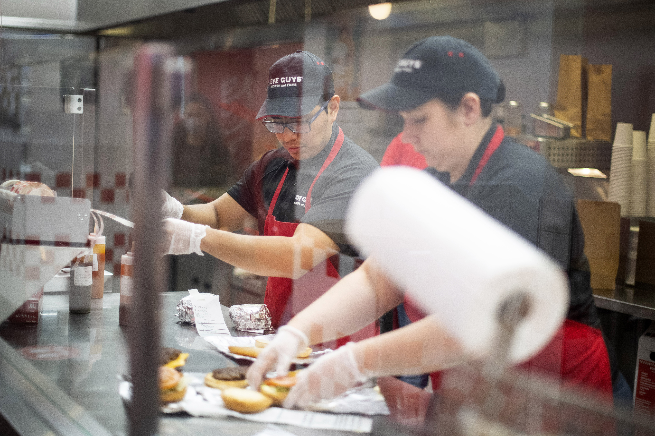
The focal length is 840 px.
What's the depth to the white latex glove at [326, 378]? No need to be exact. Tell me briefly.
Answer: Close to 1.6 m.
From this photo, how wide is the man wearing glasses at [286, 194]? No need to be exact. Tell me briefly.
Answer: Something like 0.4 m.
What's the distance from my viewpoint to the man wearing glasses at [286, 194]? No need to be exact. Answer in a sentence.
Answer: That's 2.0 m.
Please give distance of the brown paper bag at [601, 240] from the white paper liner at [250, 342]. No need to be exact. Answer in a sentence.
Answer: My estimate is 1.3 m.
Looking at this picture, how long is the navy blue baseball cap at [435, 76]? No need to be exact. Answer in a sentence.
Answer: It's about 0.3 m long.
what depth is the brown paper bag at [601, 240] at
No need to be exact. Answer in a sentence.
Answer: That's 2.7 m.
